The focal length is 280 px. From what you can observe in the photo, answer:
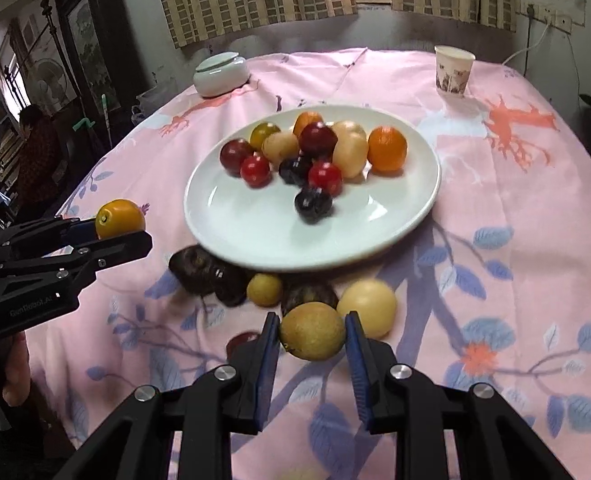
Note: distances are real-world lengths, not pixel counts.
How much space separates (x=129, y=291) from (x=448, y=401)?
28.1cm

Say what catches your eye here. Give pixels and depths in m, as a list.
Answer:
- small greenish-brown fruit (312, 332): 0.102 m

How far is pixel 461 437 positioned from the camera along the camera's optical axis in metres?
0.05

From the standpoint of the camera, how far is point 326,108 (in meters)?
0.33

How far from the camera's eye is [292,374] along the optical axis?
169 mm

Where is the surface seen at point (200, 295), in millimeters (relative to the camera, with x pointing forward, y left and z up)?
(222, 81, -46)

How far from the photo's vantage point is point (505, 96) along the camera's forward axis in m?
0.34

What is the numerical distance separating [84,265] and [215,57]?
626 mm

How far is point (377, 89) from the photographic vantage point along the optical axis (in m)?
0.43

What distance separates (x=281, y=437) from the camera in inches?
5.54

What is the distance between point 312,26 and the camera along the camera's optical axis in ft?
3.08

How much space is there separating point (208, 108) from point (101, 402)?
21.56 inches

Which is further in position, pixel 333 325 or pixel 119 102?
pixel 119 102

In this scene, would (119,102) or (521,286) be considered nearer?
(521,286)

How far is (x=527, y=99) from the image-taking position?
1.056 ft

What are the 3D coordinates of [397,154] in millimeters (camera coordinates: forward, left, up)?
(241, -95, 82)

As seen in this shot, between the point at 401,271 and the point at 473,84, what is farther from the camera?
the point at 473,84

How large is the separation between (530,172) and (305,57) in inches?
23.94
